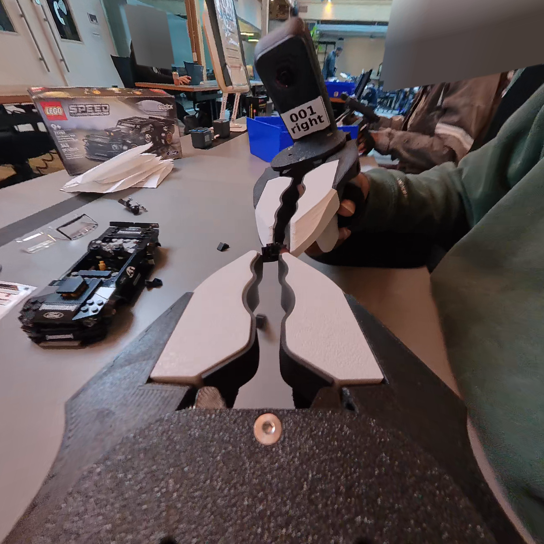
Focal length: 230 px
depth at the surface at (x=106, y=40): 4488 millimetres
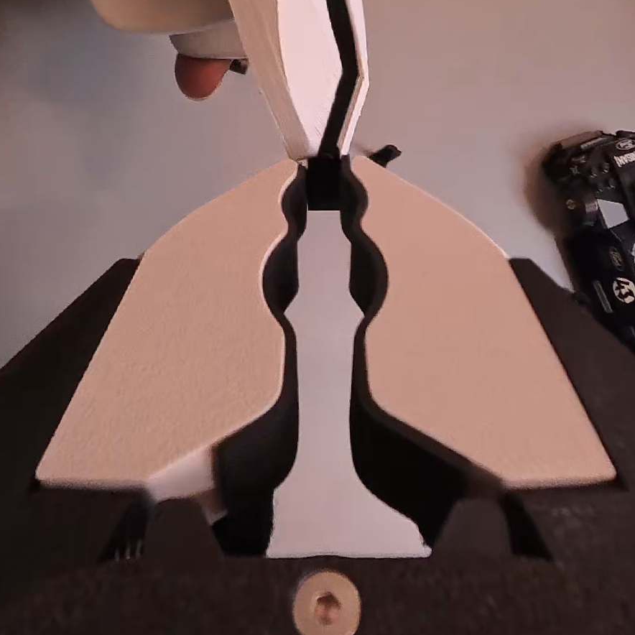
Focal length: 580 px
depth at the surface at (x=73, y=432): 73 millimetres
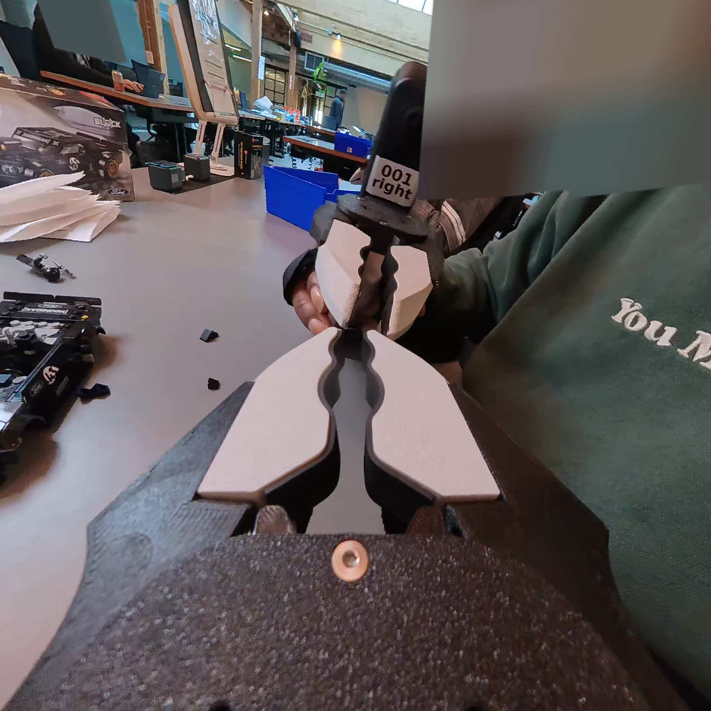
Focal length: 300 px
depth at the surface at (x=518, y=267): 333 millimetres
